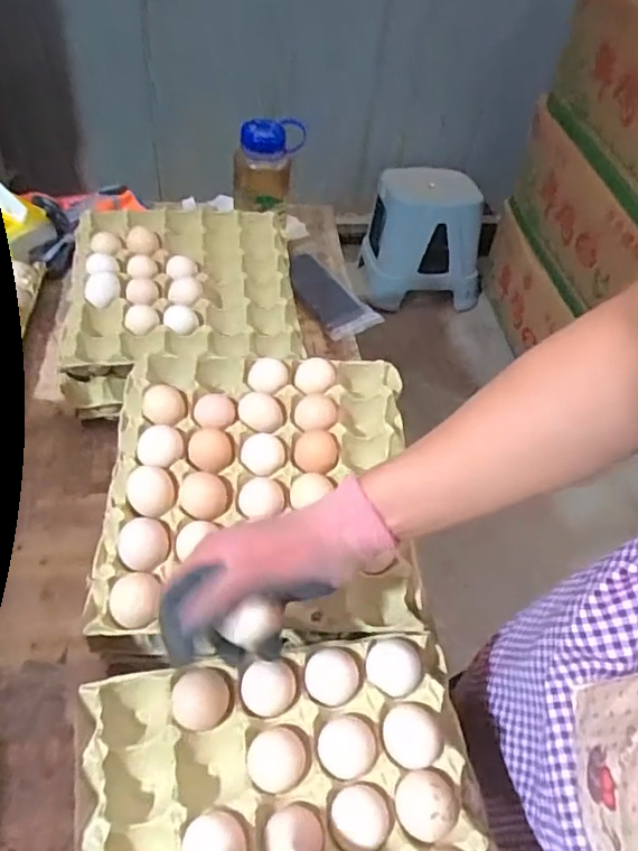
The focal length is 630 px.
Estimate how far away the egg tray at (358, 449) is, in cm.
60.6
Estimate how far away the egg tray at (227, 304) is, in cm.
81.5
